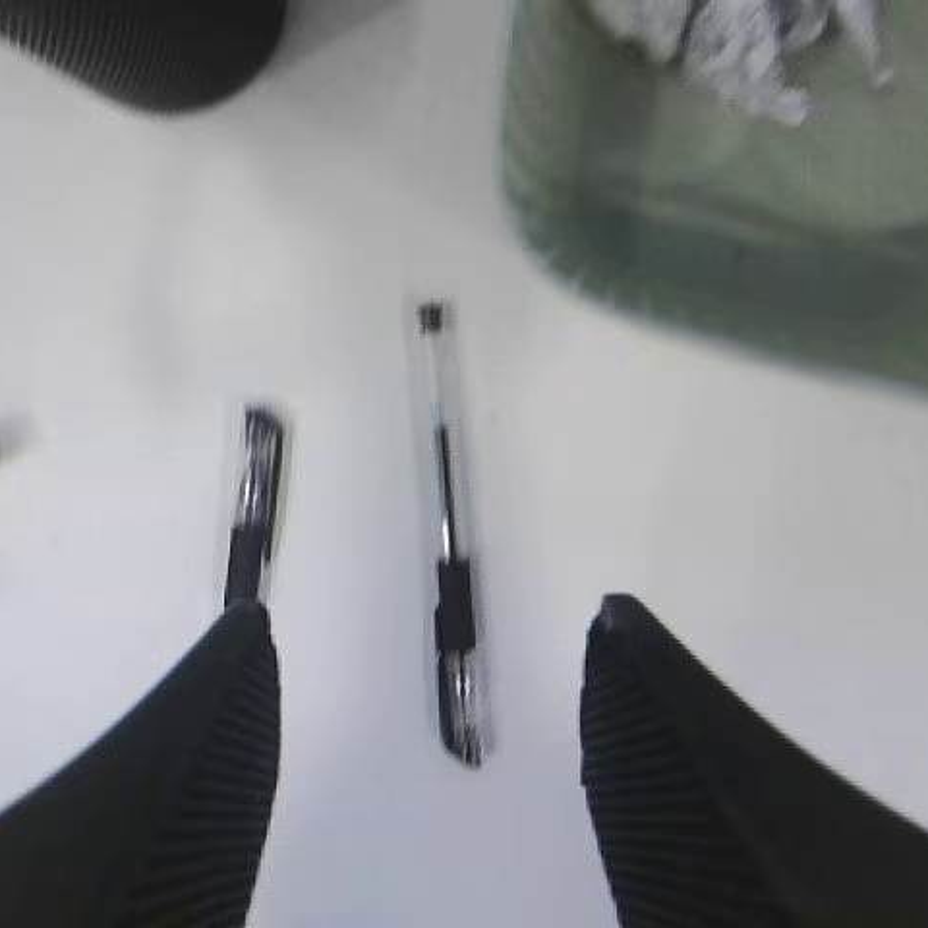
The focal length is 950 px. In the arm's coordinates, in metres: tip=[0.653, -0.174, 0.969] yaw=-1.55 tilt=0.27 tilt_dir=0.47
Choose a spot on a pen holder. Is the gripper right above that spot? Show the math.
Pen holder: pixel (161, 57)
Where the gripper would land: (480, 405)
Error right in the picture ~ -0.089 m
Error up in the picture ~ 0.100 m
Picture right, in the arm's axes = (cos(yaw), sin(yaw)) = (cos(-1.55), sin(-1.55)) = (0.021, -1.000)
Picture up, in the arm's axes = (-sin(yaw), cos(yaw)) = (1.000, 0.021)
Move = error right * picture right + error up * picture up = -0.089 * (0.021, -1.000) + 0.100 * (1.000, 0.021) = (0.098, 0.091) m
New position = tip + move = (0.653, -0.174) + (0.098, 0.091) = (0.751, -0.083) m
Distance to move = sqrt(0.098**2 + 0.091**2) = 0.134 m
Lined up (within 0.02 m)? 0.134 >= 0.02, so no
